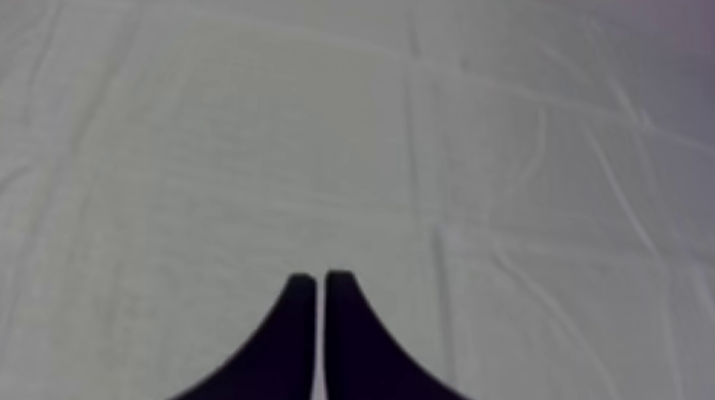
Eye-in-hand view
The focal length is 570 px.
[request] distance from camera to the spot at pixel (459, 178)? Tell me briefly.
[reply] About 39.3 centimeters.
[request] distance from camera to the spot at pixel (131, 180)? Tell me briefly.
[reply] About 32.2 centimeters.
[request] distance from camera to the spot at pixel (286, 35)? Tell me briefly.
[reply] About 45.1 centimeters.
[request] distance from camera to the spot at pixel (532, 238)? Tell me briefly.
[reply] About 37.4 centimeters.
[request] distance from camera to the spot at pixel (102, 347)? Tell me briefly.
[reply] About 25.0 centimeters.
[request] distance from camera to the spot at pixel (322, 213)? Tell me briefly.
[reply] About 34.2 centimeters.
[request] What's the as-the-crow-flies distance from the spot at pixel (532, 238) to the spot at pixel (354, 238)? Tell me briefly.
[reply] About 12.7 centimeters.
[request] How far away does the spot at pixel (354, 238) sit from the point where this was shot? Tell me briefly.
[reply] Close to 33.7 centimeters.
